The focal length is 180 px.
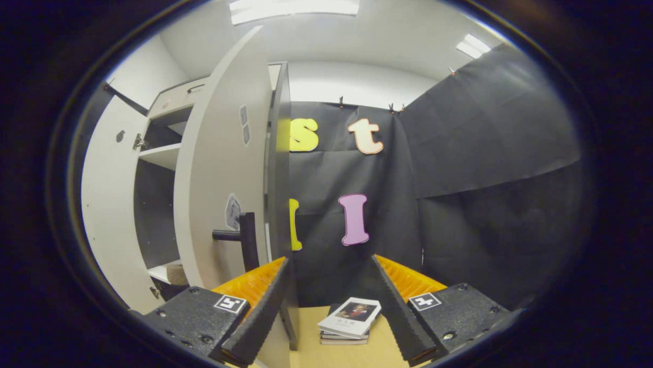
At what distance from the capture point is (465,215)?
0.633 m

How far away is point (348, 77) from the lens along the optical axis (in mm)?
1317

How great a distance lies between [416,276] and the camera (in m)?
0.094

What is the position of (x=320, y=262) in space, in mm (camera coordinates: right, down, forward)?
(-29, 463, 817)

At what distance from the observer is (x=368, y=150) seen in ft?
3.128

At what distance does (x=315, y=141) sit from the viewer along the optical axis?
3.131 ft

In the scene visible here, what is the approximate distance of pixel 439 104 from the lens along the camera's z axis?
27.69 inches

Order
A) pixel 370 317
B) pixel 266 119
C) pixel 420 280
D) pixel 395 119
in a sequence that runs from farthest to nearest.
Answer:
pixel 395 119 → pixel 370 317 → pixel 266 119 → pixel 420 280

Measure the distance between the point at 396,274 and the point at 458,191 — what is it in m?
0.820

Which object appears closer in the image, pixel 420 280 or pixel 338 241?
pixel 420 280

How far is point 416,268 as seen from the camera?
0.827 metres

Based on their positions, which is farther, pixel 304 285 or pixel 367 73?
pixel 367 73

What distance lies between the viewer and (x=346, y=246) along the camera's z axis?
84.7cm

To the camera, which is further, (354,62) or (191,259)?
(354,62)

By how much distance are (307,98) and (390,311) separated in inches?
49.26

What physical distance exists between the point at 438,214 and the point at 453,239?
0.184 metres

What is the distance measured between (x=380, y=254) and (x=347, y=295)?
0.343 metres

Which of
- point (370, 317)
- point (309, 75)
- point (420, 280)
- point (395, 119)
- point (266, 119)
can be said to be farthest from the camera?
point (309, 75)

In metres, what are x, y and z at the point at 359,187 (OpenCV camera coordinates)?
(0.176, 0.019, 0.905)

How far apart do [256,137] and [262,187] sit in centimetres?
11.2

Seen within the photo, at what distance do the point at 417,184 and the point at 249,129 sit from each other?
929 millimetres

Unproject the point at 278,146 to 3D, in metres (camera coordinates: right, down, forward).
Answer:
(-0.111, -0.098, 0.379)

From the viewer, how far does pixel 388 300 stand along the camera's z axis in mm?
85
